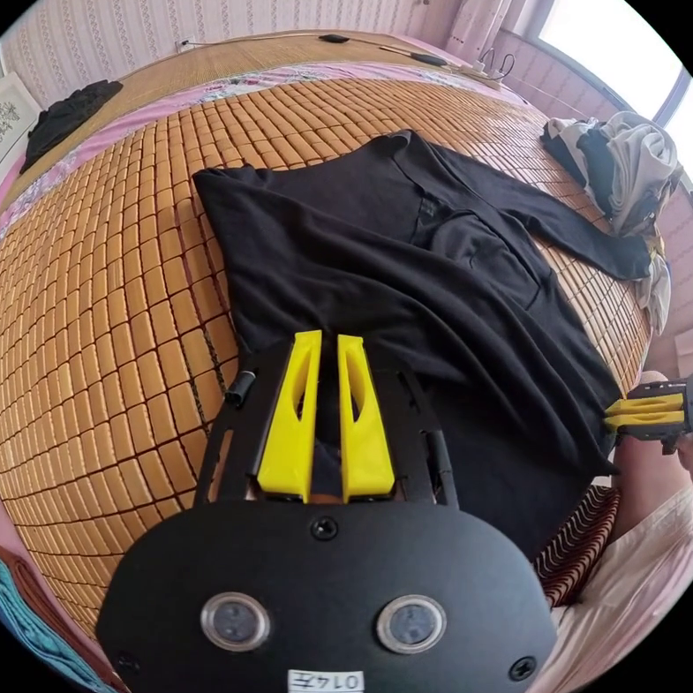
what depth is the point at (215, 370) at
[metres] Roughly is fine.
Roughly 0.18 meters from the viewpoint.

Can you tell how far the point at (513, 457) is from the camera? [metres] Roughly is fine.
Around 0.18 meters.

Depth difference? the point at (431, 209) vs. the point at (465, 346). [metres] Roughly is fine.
I'd say 0.07 meters.

